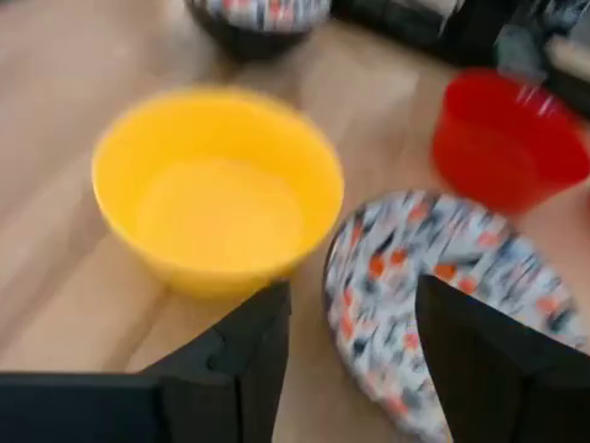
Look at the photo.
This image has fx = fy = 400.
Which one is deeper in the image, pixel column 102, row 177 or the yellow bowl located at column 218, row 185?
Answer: the yellow bowl located at column 218, row 185
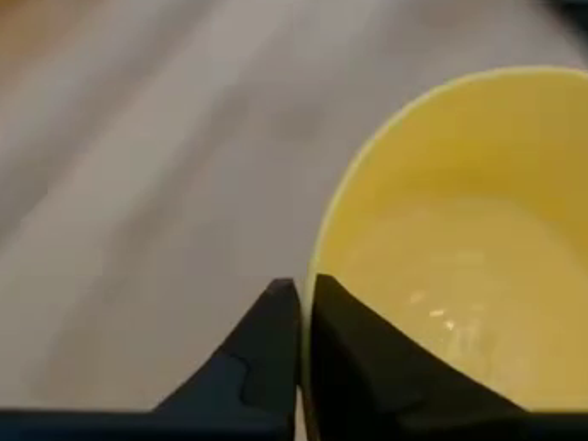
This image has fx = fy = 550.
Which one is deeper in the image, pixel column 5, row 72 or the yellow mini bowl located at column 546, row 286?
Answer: pixel column 5, row 72
